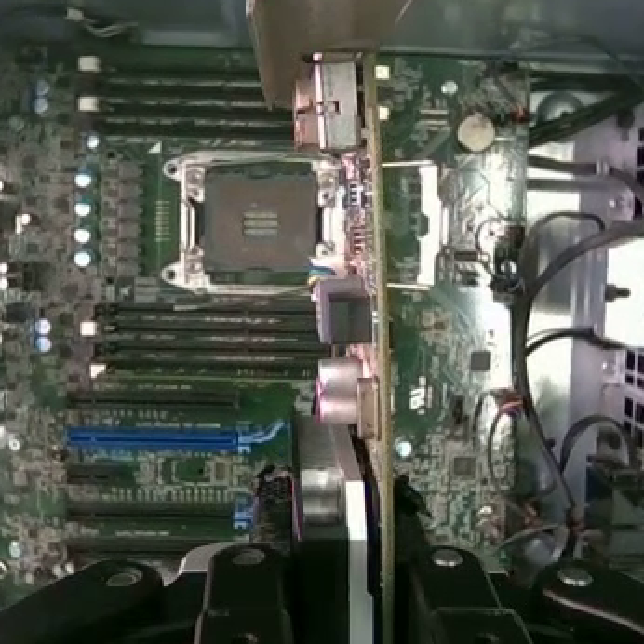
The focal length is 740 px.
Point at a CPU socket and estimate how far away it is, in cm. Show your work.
Location: (261, 213)
Opposite edges: (252, 293), (255, 151)
Apparent size = √((255 - 252)² + (293 - 151)²) = 142 px
Real size ≈ 7.4 cm
Distance from the camera = focal length · real size / apparent size = 740 · 7.4 / 142 = 38.6 cm
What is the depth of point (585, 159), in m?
0.413
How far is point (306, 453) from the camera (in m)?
0.133
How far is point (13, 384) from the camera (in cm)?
39.1
